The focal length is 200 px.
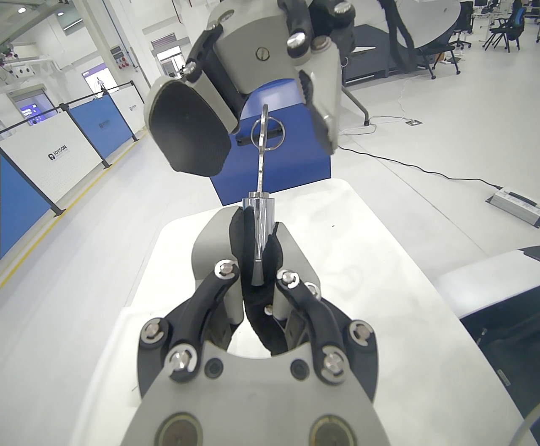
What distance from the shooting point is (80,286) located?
1.471m

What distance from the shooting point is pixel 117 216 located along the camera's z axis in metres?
2.133

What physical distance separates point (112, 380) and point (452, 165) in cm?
211.5

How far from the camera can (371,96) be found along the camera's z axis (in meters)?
2.852

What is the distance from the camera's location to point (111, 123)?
3968 mm

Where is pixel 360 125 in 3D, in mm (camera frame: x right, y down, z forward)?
(1157, -1153, 2245)

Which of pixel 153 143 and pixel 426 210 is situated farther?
pixel 153 143

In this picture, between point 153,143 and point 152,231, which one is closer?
point 152,231

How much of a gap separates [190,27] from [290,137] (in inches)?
251.73

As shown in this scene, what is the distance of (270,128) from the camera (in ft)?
1.898

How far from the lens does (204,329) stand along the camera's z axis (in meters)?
0.072

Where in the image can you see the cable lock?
(259,220)

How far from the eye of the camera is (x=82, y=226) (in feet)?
7.226

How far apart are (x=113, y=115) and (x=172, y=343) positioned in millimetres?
5540

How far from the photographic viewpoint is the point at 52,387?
0.943 metres

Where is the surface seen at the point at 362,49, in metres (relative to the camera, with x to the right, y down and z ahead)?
(0.953, -1.627, 1.741)

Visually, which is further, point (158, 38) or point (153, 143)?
point (158, 38)

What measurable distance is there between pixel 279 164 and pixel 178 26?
6648mm
